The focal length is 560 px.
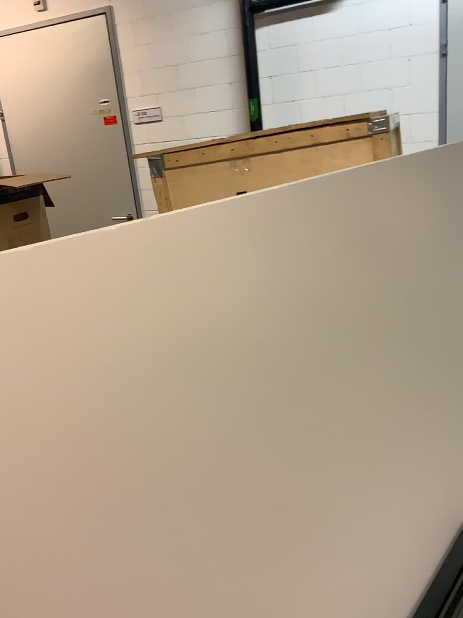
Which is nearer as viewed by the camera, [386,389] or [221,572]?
[221,572]

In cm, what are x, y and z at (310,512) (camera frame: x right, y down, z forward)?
(21, 53, 145)

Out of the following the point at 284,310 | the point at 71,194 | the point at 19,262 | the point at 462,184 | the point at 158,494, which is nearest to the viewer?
the point at 19,262

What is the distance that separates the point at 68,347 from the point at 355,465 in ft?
3.28

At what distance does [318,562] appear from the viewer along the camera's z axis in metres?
1.46

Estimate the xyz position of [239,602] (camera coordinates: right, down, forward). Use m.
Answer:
(0.02, 0.66, 1.25)

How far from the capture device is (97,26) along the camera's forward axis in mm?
3621

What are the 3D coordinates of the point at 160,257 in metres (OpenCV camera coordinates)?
(-0.14, -0.10, 1.09)

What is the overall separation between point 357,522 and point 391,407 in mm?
379

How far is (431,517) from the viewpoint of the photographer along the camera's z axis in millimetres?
1927

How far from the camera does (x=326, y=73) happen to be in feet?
10.4

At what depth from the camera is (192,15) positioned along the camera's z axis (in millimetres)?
3377

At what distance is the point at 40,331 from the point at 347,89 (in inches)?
108

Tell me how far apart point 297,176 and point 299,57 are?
5.66ft

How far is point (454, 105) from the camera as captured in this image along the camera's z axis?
2922mm

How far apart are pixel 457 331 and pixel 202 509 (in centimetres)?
138

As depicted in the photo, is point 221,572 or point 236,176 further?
point 236,176

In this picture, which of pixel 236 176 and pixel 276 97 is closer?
pixel 236 176

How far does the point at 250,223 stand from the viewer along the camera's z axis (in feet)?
4.13

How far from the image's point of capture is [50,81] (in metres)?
3.90

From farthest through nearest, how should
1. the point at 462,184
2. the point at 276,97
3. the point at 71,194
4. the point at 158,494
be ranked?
the point at 71,194
the point at 276,97
the point at 462,184
the point at 158,494

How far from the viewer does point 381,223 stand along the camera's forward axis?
5.43 feet

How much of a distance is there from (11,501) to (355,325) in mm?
1032
